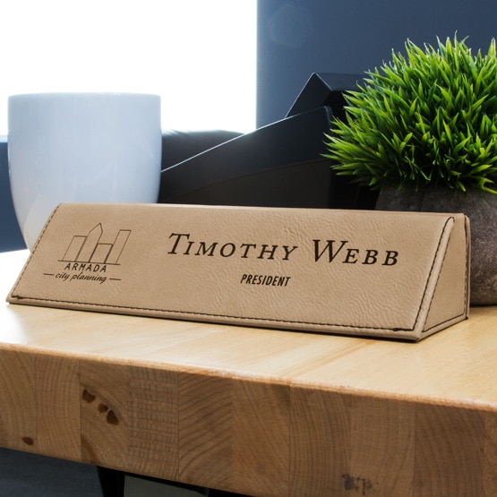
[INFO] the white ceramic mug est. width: 108 mm
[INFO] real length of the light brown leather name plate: 236 mm
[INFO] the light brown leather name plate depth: 632 mm
